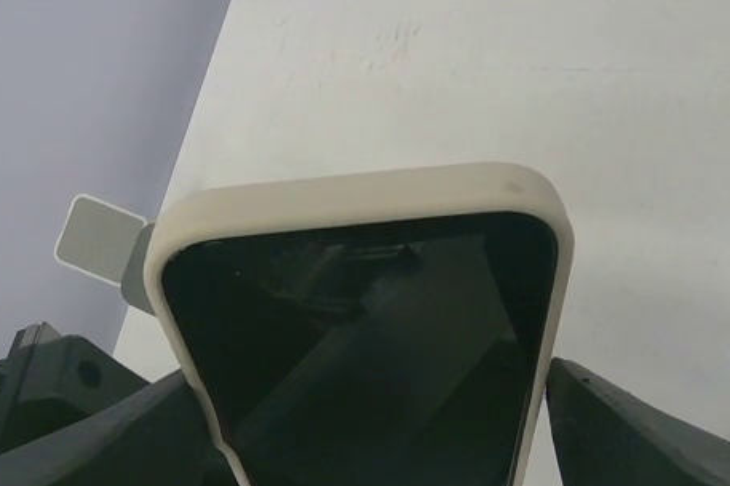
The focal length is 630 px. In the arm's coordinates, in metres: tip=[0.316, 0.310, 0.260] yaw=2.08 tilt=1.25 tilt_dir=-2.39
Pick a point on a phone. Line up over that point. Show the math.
Phone: pixel (358, 323)
Going straight down, the gripper lands at: (380, 374)
Offset right in the image ≈ 0.018 m (as if seen from straight overhead; perspective puts the point's pixel left of the landing spot)
Offset up in the image ≈ 0.004 m
Image right, in the arm's axes = (cos(yaw), sin(yaw)) = (cos(2.08), sin(2.08)) = (-0.487, 0.873)
Image up, in the arm's axes = (-sin(yaw), cos(yaw)) = (-0.873, -0.487)
Move = offset right × image right + offset up × image up = 0.018 × (-0.487, 0.873) + 0.004 × (-0.873, -0.487) = (-0.012, 0.014) m
Target = tip + move = (0.316, 0.310) + (-0.012, 0.014) = (0.304, 0.324) m
Length of the move = √((-0.012)² + 0.014²) = 0.018 m
Lined up before the move (within 0.02 m)? 0.018 < 0.02, so yes
